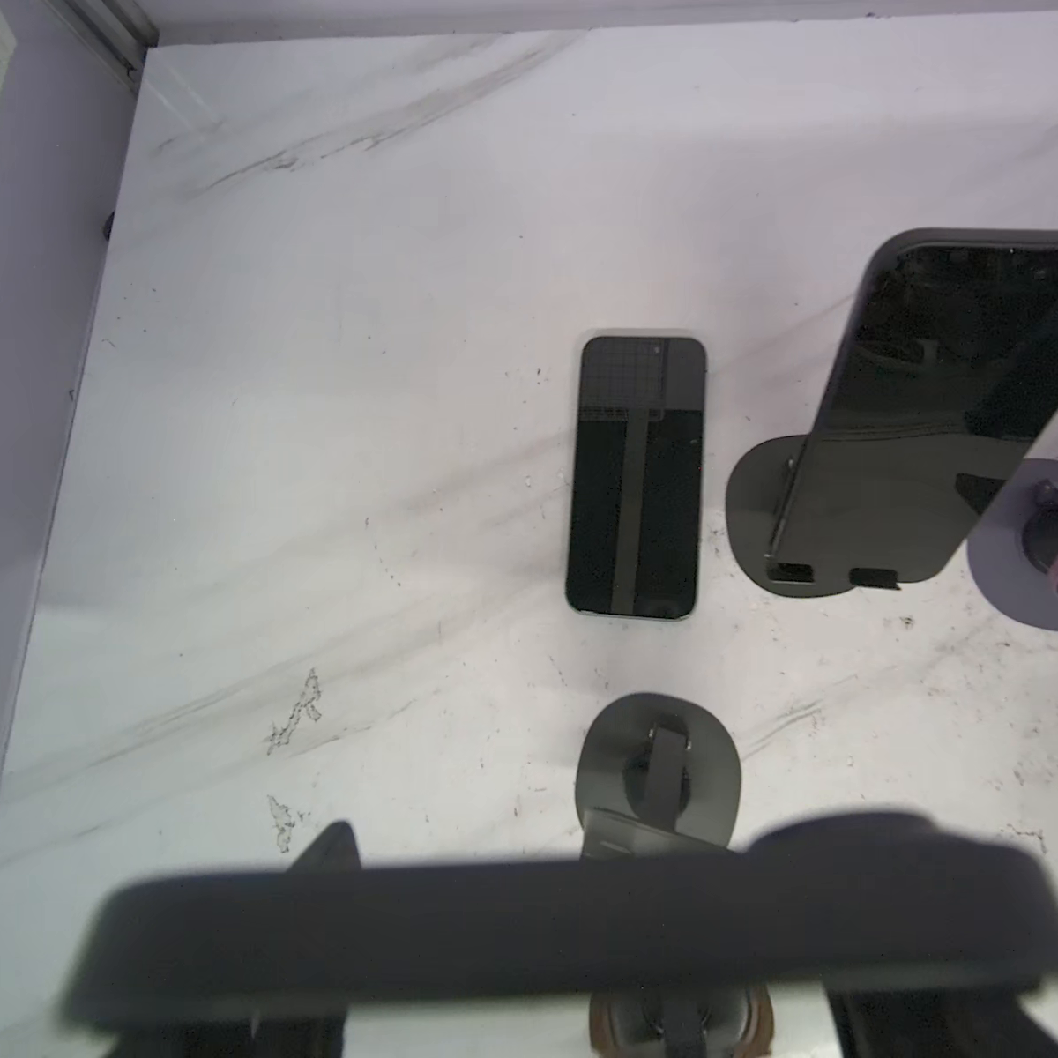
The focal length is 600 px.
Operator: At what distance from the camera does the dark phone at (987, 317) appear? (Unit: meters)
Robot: About 0.168 meters from the camera.
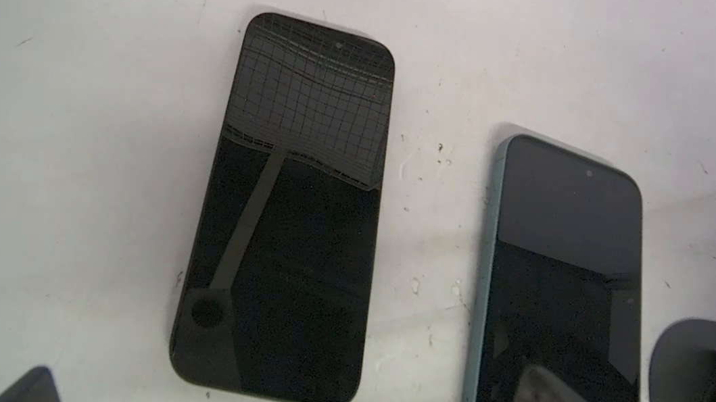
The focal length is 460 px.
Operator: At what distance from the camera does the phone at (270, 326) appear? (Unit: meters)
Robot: About 0.174 meters from the camera.
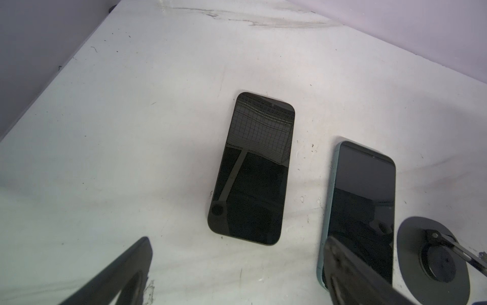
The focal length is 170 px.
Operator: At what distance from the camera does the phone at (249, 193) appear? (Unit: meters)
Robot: About 0.176 meters from the camera.
